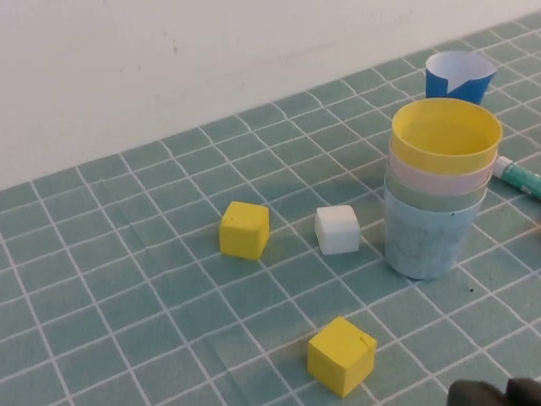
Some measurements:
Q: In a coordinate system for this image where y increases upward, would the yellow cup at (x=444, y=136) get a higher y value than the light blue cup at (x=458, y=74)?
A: No
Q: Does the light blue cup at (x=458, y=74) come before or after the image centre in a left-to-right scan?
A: After
